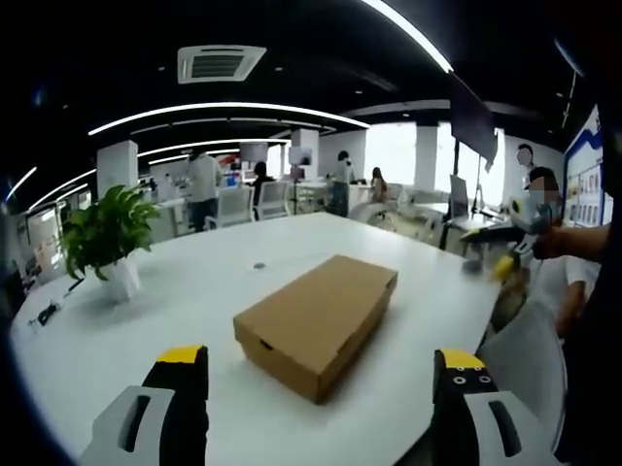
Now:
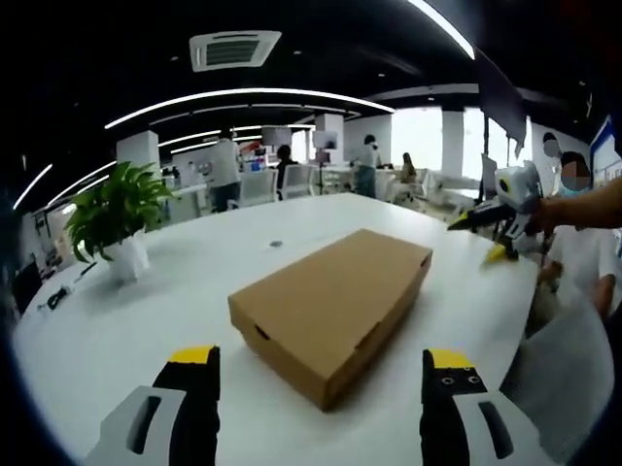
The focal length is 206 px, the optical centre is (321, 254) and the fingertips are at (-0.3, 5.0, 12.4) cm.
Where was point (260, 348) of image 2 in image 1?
[261, 359]
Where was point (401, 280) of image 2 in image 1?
[370, 299]
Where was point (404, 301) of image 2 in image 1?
[374, 315]
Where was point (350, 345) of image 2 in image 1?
[333, 349]
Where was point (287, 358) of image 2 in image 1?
[286, 364]
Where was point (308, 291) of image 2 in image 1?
[298, 311]
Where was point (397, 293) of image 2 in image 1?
[367, 310]
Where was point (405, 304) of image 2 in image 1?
[375, 317]
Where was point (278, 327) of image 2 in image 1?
[279, 340]
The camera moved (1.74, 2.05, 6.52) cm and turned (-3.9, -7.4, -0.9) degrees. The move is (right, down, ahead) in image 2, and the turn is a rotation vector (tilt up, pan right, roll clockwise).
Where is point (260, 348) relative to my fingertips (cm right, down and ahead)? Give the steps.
Same point in image 1: (261, 359)
Lens distortion: too large to triangulate
Depth: about 21.5 cm
Right of the camera: about -7.1 cm
Down from the camera: about 10.8 cm
Offset = (right, down, depth) - fingertips = (-7.1, 10.8, 21.5) - (-0.3, 5.0, 12.4) = (-6.8, 5.8, 9.1) cm
Between the fingers? no
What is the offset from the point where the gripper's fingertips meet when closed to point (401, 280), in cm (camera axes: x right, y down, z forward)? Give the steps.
Same point in image 1: (370, 299)
Lens distortion: small
Corrected for the turn = (370, 299) rotated by (3.9, 7.4, 0.9) degrees = (398, 287)
Disparity in y = 287 - 280 = 7 px, too small to triangulate
Depth: about 25.4 cm
Right of the camera: about 10.5 cm
Down from the camera: about 3.3 cm
Offset = (right, down, depth) - fingertips = (10.5, 3.3, 25.4) - (-0.3, 5.0, 12.4) = (10.8, -1.7, 13.0) cm
Between the fingers? no
